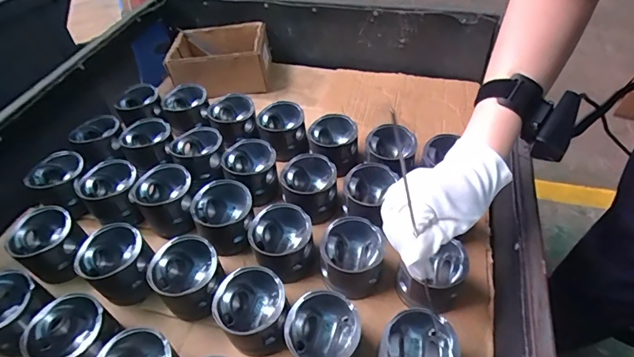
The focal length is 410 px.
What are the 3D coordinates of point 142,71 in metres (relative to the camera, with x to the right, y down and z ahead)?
(-0.382, -0.234, 0.913)

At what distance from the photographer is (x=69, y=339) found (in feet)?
1.62

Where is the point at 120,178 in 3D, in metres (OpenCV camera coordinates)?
(-0.308, 0.000, 0.648)

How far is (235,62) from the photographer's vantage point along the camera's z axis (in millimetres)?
838

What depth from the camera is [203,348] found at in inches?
20.44

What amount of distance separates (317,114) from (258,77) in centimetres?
15.3

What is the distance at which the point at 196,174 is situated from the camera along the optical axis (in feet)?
2.18

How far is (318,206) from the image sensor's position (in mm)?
612

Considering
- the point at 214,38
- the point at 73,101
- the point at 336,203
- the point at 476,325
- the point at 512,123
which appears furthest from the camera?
the point at 214,38

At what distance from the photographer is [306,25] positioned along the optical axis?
2.974ft

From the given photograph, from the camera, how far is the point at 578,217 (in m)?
1.27

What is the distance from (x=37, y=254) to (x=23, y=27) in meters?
0.75

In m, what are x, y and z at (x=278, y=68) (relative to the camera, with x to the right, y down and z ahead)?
(-0.090, -0.259, 0.972)

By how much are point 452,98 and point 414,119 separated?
0.10 metres

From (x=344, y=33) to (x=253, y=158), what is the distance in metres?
0.38

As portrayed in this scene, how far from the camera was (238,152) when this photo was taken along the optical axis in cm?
66.3

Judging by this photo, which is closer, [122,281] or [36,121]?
[122,281]

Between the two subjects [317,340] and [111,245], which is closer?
[317,340]

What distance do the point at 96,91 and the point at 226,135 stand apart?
298 mm

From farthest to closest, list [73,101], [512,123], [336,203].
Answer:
[73,101] → [336,203] → [512,123]

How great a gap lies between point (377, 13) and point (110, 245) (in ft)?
2.12

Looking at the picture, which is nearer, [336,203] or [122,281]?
[122,281]

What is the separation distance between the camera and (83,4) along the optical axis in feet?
5.03
